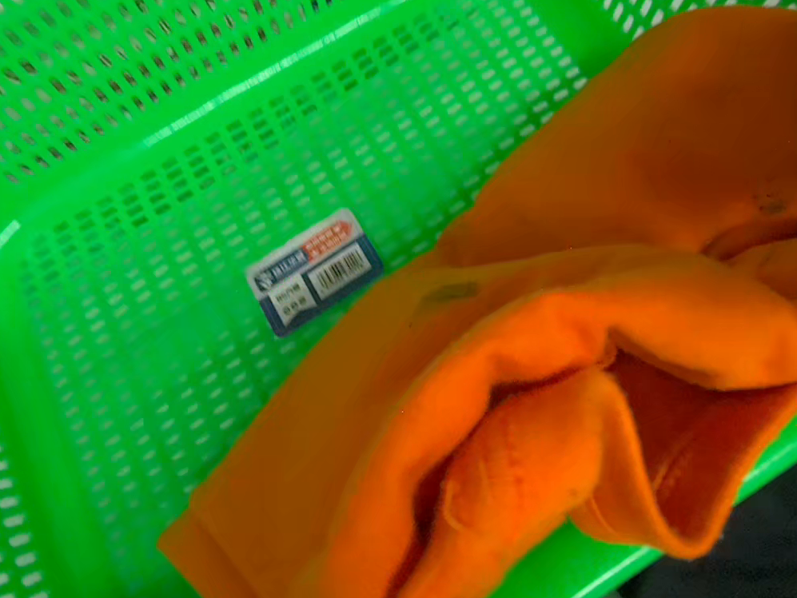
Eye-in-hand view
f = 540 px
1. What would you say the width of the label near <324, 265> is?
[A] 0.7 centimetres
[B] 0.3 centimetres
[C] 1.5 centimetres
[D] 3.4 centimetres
[D]
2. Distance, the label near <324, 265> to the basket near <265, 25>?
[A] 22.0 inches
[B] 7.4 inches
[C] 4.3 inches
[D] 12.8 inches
[C]
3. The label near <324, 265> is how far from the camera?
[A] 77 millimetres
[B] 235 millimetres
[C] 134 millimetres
[B]
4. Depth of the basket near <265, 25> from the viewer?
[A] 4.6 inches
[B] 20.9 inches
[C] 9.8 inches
[C]
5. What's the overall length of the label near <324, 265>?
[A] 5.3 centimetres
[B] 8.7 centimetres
[A]
